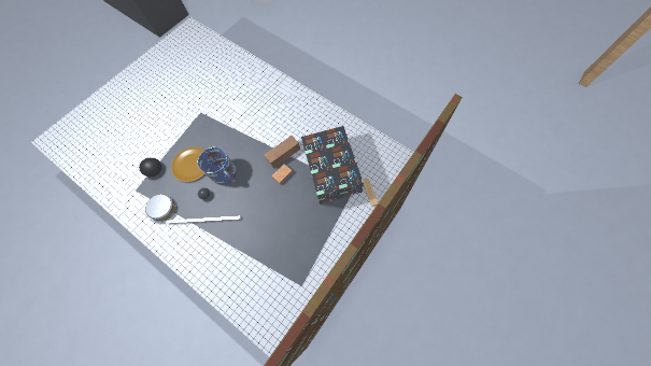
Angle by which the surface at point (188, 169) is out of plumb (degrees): 90
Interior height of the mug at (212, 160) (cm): 10.2
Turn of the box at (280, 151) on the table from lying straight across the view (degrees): 39
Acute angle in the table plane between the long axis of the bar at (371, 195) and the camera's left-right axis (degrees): 72
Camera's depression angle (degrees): 69
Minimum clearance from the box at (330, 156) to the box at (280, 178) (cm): 5.9
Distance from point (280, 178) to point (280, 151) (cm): 9.1
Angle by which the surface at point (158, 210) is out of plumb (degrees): 89
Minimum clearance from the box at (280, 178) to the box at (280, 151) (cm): 1.7
